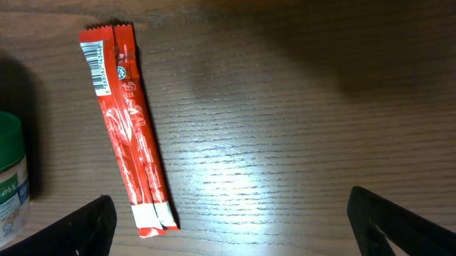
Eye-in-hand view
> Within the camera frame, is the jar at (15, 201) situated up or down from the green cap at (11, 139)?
down
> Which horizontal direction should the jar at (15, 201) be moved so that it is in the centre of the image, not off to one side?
right
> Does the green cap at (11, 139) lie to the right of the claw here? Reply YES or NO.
NO
